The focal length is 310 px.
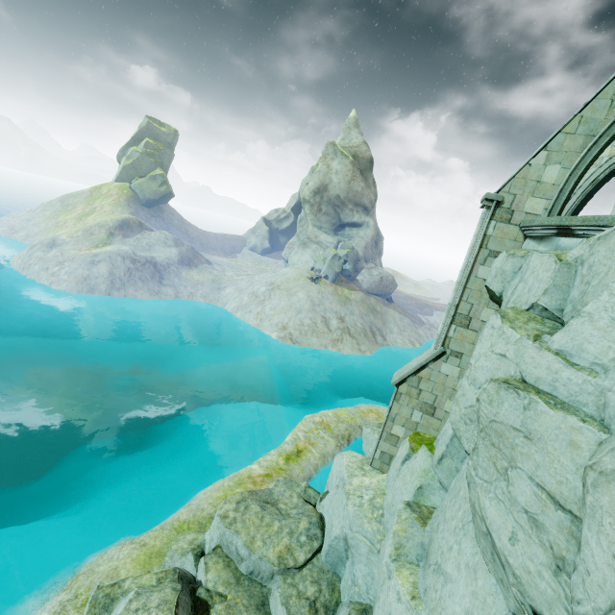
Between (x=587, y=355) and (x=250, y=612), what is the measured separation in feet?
31.2

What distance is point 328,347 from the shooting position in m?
36.8

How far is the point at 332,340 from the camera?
3744cm

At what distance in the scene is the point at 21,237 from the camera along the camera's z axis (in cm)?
5034

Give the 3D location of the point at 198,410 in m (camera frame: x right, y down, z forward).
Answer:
(-8.64, 8.18, 24.36)

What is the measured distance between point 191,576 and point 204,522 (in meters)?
5.03

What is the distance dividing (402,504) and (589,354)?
5.26m

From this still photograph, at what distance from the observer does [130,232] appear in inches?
1767

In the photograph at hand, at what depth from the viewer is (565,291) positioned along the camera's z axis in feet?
16.7

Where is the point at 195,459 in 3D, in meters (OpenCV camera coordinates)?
(-6.56, 8.92, 18.02)

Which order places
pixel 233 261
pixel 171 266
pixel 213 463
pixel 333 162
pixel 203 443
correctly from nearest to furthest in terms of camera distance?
pixel 213 463
pixel 203 443
pixel 171 266
pixel 333 162
pixel 233 261

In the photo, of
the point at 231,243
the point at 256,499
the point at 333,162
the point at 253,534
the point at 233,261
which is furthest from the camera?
the point at 231,243

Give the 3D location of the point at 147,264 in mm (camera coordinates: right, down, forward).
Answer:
(-21414, -5723, 41156)

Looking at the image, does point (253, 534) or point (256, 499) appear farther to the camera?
point (256, 499)

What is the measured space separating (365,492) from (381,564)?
277 centimetres

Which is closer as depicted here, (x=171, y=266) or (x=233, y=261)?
(x=171, y=266)

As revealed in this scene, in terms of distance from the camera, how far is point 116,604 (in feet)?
24.0

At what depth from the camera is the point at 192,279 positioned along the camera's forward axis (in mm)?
44750

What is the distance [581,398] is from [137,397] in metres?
31.0

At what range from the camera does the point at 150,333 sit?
3416cm

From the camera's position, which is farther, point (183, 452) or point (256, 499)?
point (183, 452)

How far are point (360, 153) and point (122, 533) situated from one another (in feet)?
182

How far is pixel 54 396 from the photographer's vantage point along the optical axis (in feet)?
90.6
